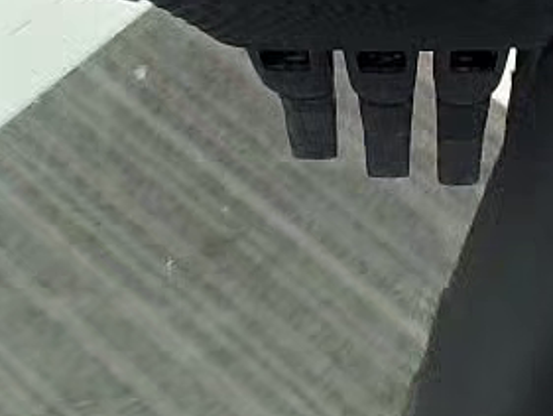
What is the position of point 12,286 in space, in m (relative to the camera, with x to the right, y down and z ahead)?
(-0.196, 0.058, 0.544)

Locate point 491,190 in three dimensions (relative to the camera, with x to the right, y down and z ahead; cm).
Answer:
(2.5, -0.2, 6.6)

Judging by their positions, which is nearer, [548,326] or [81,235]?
[548,326]

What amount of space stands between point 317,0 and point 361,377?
443 mm

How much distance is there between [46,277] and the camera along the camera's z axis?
541 mm

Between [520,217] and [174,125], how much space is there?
51.8 cm

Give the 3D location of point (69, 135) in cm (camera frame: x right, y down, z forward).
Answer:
(-16.9, -6.5, 57.1)

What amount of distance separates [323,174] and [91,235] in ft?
0.62

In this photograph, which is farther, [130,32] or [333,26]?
[130,32]

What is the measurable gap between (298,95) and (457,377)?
0.08 metres

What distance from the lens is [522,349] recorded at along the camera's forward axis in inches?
2.61

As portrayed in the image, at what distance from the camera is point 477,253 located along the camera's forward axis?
7.0 cm

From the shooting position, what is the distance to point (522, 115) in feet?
0.20

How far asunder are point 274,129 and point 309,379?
0.21 m

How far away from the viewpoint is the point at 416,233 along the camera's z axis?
50.1 centimetres

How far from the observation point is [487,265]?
67 millimetres

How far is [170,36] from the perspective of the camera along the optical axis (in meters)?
0.58

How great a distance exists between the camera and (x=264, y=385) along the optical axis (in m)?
0.49

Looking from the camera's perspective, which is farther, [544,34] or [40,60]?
[40,60]

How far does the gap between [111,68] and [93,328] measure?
225 mm

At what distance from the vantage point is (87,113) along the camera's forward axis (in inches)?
22.62
